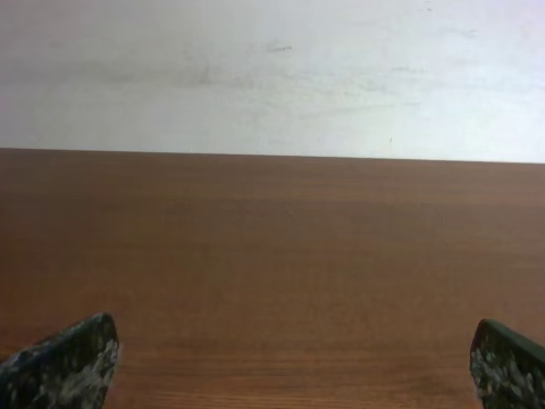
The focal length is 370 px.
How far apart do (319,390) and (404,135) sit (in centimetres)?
45.3

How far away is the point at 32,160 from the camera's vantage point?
2.056 feet

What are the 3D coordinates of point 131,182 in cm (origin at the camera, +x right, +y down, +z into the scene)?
(-20.4, -3.2, 55.2)

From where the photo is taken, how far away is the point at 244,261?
38.9cm

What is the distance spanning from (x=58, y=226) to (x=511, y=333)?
483 mm

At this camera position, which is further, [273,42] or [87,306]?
[273,42]

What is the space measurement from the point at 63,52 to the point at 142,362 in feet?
1.673

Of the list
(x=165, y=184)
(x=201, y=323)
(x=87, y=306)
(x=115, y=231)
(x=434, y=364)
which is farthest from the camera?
(x=165, y=184)

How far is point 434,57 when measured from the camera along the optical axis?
1.737 feet

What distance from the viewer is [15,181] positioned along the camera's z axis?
56.1 cm

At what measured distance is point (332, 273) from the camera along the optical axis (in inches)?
14.52

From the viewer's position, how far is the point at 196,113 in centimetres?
60.9

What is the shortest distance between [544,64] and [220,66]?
0.487m

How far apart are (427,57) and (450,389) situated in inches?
18.06

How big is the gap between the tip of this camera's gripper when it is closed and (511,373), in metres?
0.049

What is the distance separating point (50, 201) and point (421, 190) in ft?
1.662

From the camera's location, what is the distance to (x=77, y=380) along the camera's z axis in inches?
3.18

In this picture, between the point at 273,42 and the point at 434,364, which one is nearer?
the point at 434,364

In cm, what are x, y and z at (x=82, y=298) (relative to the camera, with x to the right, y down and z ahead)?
(-17.2, 8.5, 34.8)

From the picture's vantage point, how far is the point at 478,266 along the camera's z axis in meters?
0.371

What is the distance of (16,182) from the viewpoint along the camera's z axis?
557 millimetres

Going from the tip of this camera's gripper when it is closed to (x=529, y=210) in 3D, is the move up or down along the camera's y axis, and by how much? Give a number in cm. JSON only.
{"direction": "up", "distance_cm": 2.6}

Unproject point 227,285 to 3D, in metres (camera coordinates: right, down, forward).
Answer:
(-0.042, 0.078, 0.357)

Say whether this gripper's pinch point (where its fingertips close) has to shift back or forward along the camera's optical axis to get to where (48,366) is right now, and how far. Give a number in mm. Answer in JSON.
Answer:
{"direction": "back", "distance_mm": 23}

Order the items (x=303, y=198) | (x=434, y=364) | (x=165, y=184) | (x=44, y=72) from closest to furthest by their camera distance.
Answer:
1. (x=434, y=364)
2. (x=303, y=198)
3. (x=165, y=184)
4. (x=44, y=72)

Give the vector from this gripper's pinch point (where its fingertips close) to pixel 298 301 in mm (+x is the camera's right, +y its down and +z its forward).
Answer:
(17, 55, 241)

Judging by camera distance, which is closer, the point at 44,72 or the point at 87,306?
the point at 87,306
